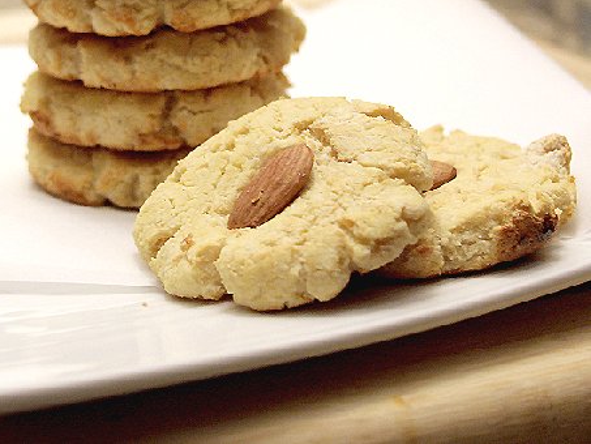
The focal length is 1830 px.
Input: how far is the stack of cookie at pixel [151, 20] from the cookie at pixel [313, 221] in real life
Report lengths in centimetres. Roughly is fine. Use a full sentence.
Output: Measured in 3D, the distance from the cookie at pixel [313, 221] to the stack of cookie at pixel [151, 20] is 8 cm.
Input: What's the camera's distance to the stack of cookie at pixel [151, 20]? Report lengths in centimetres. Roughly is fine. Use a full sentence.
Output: The estimated depth of the stack of cookie at pixel [151, 20] from the camera is 41 cm.
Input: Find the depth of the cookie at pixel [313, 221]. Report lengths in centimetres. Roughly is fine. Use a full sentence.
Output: The estimated depth of the cookie at pixel [313, 221] from the camera is 36 cm.
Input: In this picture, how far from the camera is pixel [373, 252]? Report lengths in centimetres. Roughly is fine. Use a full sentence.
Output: Pixel [373, 252] sits 35 cm from the camera.
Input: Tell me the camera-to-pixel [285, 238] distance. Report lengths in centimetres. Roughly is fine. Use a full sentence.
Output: Pixel [285, 238] is at a depth of 35 cm.
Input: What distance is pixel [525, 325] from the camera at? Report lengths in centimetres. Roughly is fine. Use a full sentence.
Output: The estimated depth of pixel [525, 325] from the camera is 36 cm.
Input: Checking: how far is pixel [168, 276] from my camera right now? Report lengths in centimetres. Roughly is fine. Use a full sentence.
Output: The depth of pixel [168, 276] is 37 cm.
